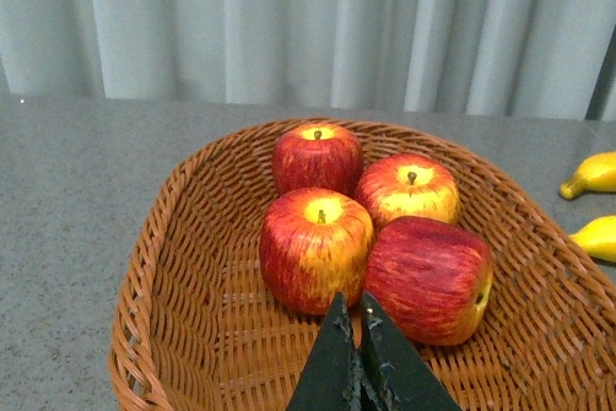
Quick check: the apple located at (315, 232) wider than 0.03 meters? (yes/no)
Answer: Yes
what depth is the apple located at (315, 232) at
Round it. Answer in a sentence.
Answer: The apple located at (315, 232) lies at roughly 0.26 meters from the camera.
